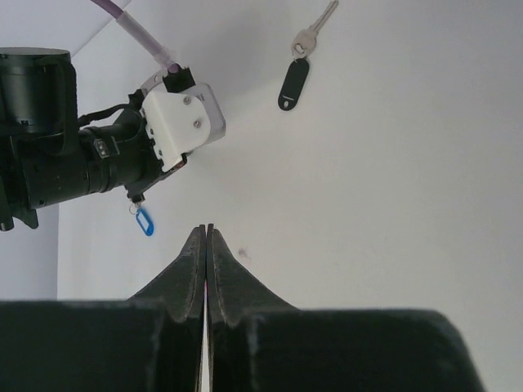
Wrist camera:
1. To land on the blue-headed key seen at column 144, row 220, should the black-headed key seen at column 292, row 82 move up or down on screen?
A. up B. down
B
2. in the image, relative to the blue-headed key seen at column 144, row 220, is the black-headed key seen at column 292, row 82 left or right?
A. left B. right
B
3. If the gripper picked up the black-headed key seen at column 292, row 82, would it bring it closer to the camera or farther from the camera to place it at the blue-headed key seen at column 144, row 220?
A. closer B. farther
B
